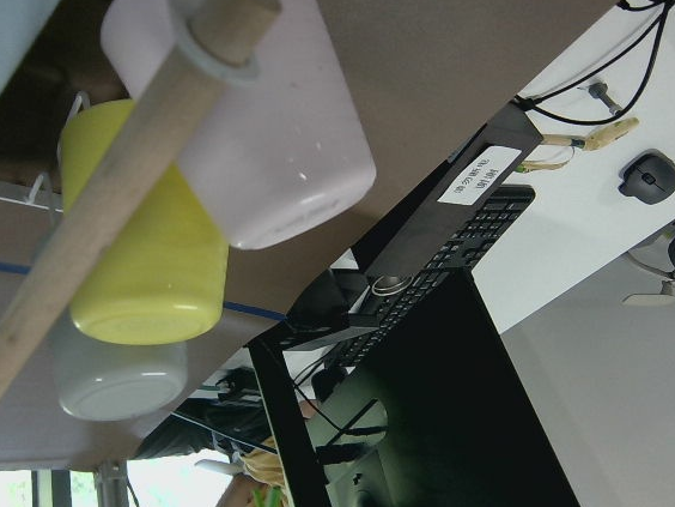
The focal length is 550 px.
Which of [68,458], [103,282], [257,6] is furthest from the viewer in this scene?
[68,458]

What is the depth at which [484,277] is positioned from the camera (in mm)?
907

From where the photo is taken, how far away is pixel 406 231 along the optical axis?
23.26 inches

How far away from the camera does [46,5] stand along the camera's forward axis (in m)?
0.131

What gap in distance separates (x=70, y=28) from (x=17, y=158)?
9.5cm

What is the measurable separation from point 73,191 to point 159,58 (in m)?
0.072

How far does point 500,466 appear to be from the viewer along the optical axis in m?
0.477

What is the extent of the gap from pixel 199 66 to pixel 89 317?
0.411ft

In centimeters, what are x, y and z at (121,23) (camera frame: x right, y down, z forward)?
(-6.6, -7.0, 16.5)

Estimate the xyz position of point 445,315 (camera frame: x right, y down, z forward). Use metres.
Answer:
(0.107, 0.061, 0.550)

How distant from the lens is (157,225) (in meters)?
0.200

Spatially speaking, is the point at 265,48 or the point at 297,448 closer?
the point at 265,48

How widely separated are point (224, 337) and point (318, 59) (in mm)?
439

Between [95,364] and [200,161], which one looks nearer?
[200,161]

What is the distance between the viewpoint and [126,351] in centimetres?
23.5

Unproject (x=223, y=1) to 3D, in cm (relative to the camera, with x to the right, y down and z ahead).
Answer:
(-2.1, -4.7, 10.1)

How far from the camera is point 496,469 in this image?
48.2cm

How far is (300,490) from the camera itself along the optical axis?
60.8cm

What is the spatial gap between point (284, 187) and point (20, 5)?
0.080 meters

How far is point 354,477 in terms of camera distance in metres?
0.660

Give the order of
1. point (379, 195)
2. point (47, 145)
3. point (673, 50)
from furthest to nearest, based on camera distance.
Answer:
point (673, 50) > point (379, 195) > point (47, 145)

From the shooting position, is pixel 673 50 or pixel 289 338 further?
pixel 289 338

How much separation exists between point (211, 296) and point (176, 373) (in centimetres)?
6.0
